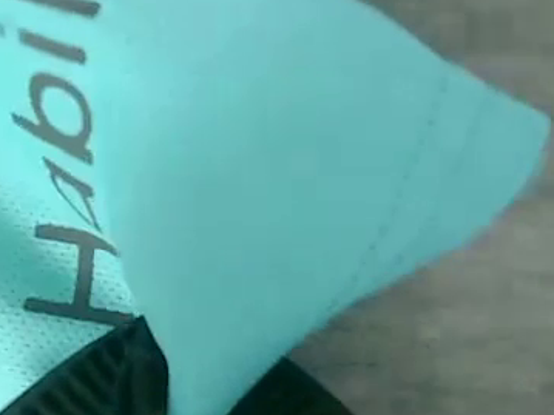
Prompt: How far from the camera would you say pixel <494, 224> is?
Response: 14.6 centimeters.

Prompt: At what distance from the camera does pixel <57, 173> appear?
Response: 12.7 centimeters.

Prompt: How far off is pixel <102, 90> from whoever took this picture?
Response: 12.0 centimeters.

